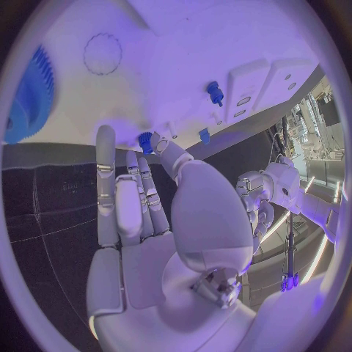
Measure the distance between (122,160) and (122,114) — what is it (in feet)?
0.332

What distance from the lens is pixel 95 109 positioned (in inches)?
2.46

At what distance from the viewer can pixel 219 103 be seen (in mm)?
91

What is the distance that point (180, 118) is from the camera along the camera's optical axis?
0.131m

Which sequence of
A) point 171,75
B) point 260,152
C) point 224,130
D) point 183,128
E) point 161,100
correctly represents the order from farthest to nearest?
point 260,152
point 224,130
point 183,128
point 161,100
point 171,75

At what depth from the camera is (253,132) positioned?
395mm

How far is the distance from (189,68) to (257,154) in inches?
27.50

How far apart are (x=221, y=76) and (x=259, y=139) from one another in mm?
659

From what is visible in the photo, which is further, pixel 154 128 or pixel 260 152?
pixel 260 152

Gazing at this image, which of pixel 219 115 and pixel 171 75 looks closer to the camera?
pixel 171 75

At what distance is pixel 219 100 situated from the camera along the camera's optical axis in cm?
8.9

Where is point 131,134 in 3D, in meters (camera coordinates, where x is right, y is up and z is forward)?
(-0.054, 0.043, 0.121)

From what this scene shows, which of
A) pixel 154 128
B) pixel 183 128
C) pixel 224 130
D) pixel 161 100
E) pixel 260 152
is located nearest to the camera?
pixel 161 100

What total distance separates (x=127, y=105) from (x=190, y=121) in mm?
101

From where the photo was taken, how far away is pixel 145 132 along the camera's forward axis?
0.129 metres

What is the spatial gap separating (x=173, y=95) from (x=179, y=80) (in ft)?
0.054

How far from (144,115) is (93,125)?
55mm

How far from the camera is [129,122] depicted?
0.100 metres

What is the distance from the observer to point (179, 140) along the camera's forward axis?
0.677 ft

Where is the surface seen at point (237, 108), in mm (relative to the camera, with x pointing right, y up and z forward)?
(115, 93, 137)

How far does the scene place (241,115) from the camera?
0.547ft

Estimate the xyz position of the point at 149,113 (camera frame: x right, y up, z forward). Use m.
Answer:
(-0.025, 0.055, 0.100)
